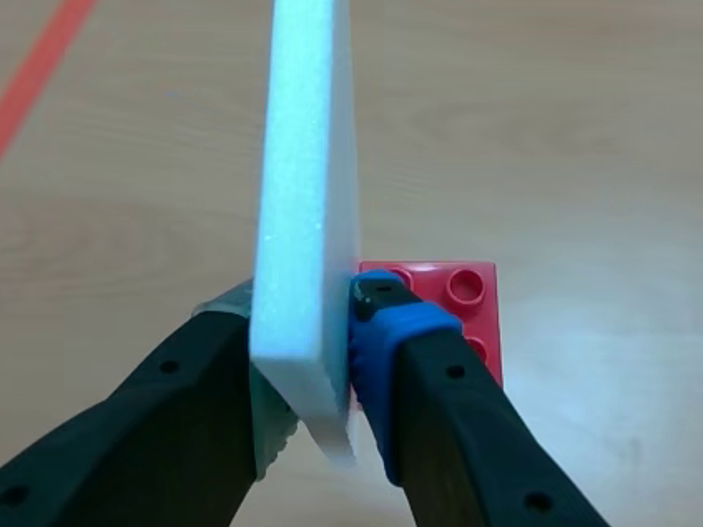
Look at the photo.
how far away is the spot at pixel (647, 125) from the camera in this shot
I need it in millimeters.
about 352 mm
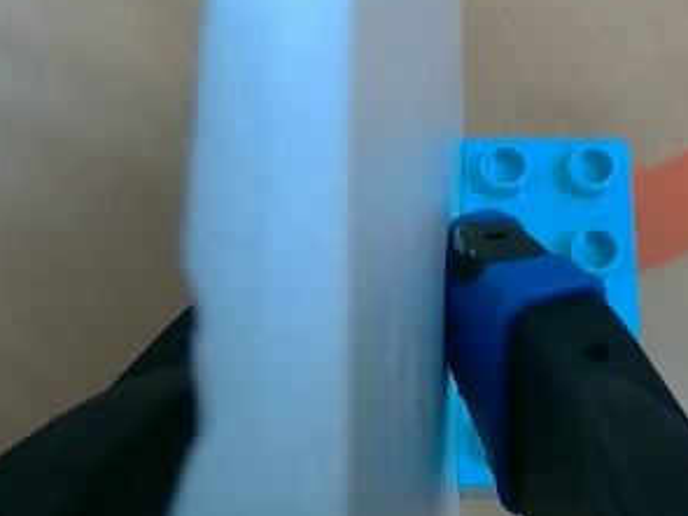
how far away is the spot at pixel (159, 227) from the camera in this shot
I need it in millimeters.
about 203 mm
